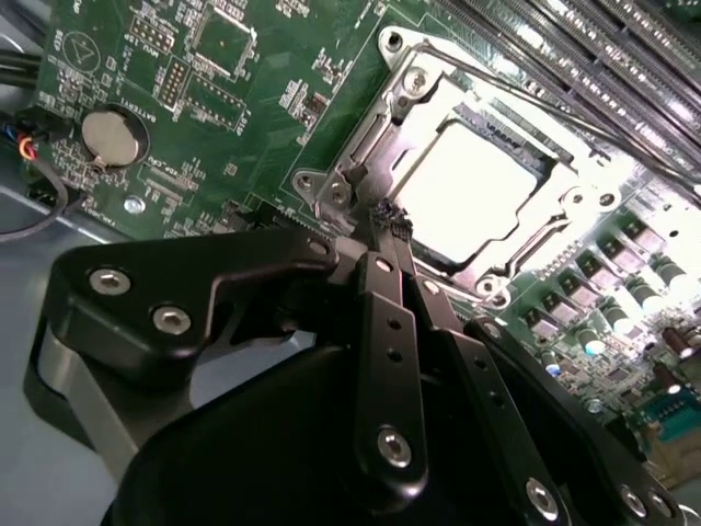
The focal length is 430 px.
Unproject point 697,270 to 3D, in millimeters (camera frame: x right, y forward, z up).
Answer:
(137, 169, -4)

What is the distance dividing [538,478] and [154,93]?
0.155 meters

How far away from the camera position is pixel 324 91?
0.470 feet

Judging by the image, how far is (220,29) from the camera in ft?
0.444

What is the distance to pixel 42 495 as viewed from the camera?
0.814 feet

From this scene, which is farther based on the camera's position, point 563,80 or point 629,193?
point 629,193

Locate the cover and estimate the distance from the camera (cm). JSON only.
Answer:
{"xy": [377, 130], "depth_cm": 14.3}

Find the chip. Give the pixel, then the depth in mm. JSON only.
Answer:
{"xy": [482, 182], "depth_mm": 148}

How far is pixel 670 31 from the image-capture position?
12.5cm

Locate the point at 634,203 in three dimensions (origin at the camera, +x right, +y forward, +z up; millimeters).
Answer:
(104, 156, 21)

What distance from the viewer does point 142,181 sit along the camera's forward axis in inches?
6.52

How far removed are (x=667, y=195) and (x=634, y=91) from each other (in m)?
0.043

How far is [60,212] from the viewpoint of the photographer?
0.156 metres

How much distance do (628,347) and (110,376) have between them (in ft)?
0.673

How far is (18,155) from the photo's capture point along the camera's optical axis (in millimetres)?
174

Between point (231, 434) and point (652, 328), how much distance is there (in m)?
0.192

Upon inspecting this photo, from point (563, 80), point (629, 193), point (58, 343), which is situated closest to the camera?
point (58, 343)

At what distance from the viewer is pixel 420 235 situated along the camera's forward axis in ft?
0.524

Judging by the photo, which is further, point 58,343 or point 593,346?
point 593,346
